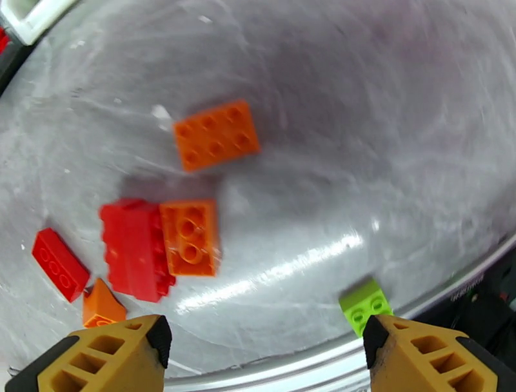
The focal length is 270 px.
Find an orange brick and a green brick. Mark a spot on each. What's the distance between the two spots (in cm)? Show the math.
Orange brick: at (216, 136), depth ≈ 15.4 cm
Green brick: at (364, 306), depth ≈ 16.9 cm
Difference across the image ≈ 14.9 cm
Depth difference = 16.9 - 15.4 = 1.5 cm
Distance = √(difference across the image² + depth difference²) = √(14.9² + 1.5²) = 15.0 cm
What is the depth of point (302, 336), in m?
0.195
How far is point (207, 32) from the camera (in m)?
0.162
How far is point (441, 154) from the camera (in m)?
0.167
